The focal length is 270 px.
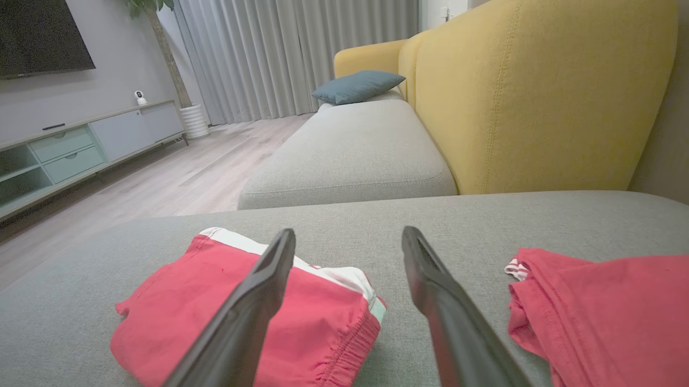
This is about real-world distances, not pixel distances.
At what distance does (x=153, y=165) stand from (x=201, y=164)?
591 millimetres

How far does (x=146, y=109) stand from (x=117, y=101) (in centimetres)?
40.9

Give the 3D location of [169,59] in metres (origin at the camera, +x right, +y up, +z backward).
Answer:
(-1.977, 1.753, -2.908)

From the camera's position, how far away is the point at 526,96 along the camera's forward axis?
43.6 centimetres

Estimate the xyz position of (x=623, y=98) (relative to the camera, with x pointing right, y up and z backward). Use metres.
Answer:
(0.460, 0.193, -0.412)

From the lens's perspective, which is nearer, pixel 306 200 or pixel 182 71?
pixel 306 200

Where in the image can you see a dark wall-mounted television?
(43, 34)

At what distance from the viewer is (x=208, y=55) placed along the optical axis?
11.378ft

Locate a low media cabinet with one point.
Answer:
[81,145]

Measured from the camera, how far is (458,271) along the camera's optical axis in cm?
27.4

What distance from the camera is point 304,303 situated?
203mm

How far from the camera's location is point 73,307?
12.59 inches

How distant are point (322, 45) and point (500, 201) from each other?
3603mm

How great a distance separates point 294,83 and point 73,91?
7.460 feet

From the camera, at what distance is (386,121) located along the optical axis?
1.013m

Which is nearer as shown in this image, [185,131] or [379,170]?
[379,170]

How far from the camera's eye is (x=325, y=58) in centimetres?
335.5

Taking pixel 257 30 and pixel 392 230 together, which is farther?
pixel 257 30

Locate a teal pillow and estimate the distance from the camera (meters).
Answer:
(358,86), 1.587 meters

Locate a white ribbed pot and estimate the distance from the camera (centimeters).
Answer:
(194, 121), 311.8 centimeters

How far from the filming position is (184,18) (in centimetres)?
326.5
